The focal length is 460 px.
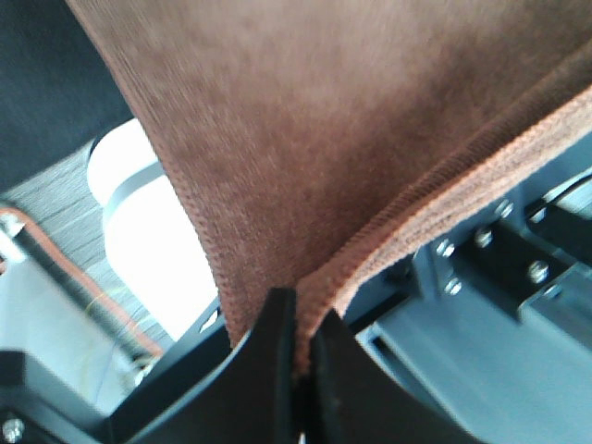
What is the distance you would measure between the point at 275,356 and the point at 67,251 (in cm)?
108.6

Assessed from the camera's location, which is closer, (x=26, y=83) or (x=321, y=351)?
(x=321, y=351)

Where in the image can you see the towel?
[323,140]

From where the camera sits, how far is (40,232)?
0.984 m

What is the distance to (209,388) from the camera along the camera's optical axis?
0.241ft

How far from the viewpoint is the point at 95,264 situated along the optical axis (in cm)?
108.4

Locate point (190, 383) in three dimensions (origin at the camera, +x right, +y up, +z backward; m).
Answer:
(-0.066, -0.116, -0.293)

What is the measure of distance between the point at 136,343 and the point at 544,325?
117.1 centimetres

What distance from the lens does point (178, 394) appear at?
0.944 feet

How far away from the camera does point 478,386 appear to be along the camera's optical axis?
33.1cm

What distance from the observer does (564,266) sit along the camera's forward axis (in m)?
0.249

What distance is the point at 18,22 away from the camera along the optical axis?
17.3cm

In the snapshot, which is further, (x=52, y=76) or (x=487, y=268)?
(x=487, y=268)

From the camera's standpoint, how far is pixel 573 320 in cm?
23.3

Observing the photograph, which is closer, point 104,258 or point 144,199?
point 144,199

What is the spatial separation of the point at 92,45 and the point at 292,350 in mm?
157

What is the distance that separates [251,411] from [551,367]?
0.980 feet

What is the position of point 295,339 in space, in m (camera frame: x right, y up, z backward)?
(0.000, -0.029, -0.096)
